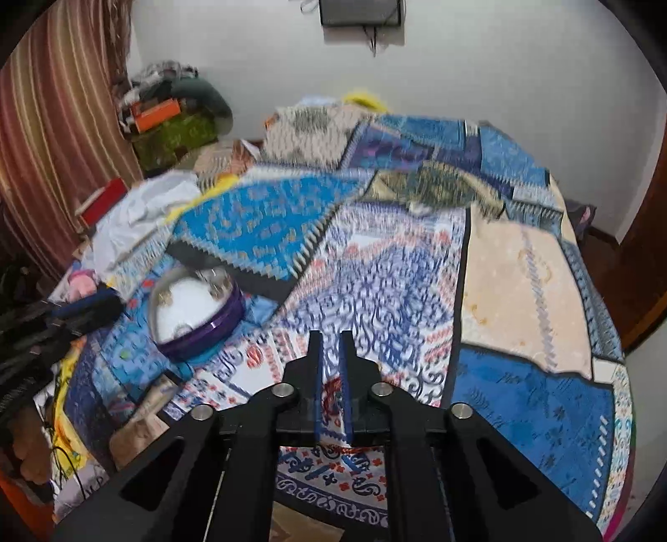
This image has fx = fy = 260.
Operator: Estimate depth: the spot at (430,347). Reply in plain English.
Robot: Looking through the camera, the spot at (430,347) is about 166 mm away.
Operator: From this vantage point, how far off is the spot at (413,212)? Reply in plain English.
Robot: From the viewpoint of this photo, the spot at (413,212) is 321 mm away.
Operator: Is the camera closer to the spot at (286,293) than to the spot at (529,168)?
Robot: yes
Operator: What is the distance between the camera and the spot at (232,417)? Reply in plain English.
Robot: In this image, the depth of the spot at (232,417) is roughly 66 mm.
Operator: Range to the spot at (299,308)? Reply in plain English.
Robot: Seen from the camera, the spot at (299,308) lies at a depth of 200 mm.
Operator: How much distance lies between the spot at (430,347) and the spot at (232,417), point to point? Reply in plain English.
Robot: As the crow flies, the spot at (430,347) to the spot at (232,417) is 140 mm.
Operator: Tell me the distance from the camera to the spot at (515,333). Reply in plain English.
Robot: The spot at (515,333) has a depth from the camera of 174 mm.
